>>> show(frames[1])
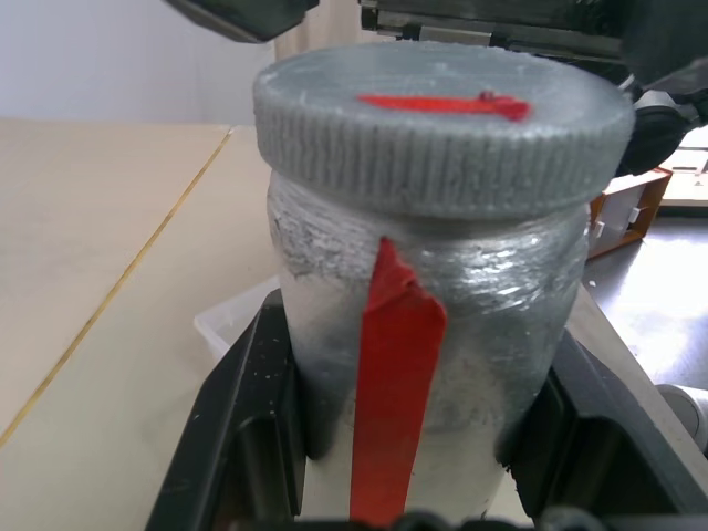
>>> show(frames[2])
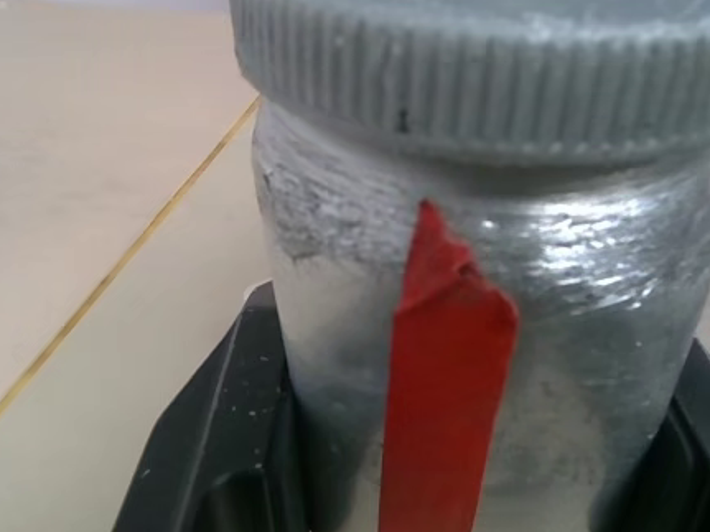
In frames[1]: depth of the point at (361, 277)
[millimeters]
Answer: That's 56 mm.
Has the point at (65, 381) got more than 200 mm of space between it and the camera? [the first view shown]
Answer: Yes.
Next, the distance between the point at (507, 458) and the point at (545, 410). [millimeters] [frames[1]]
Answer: approx 13 mm
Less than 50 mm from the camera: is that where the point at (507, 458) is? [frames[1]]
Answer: No.
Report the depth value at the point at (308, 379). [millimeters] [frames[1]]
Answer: Roughly 66 mm from the viewpoint.
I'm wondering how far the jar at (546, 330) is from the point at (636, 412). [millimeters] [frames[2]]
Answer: It comes to 14 mm.
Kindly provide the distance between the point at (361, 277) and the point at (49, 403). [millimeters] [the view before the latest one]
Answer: Just about 268 mm.
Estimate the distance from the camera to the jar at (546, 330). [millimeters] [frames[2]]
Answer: Looks like 55 mm.
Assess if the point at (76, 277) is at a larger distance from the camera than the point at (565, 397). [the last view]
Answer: Yes.
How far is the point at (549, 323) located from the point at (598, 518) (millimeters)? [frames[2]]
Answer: ~27 mm
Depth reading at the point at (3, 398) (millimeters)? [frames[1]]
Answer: Maybe 247 mm.
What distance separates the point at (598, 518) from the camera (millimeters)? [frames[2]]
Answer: Close to 68 mm.
